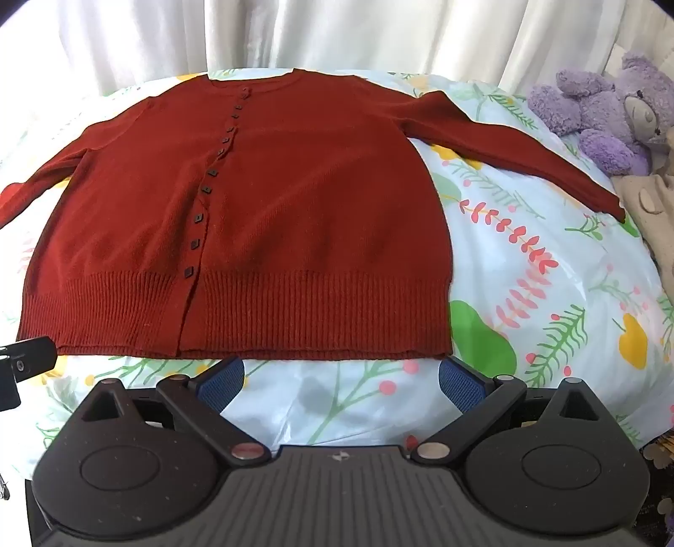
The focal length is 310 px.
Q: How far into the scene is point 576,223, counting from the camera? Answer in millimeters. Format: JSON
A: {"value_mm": 282}
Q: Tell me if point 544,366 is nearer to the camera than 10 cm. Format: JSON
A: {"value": false}
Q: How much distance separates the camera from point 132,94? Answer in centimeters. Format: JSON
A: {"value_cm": 44.7}
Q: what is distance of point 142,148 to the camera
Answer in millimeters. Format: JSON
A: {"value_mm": 337}
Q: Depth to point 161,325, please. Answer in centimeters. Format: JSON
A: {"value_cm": 21.5}
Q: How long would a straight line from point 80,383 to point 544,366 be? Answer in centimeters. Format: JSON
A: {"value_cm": 37.4}
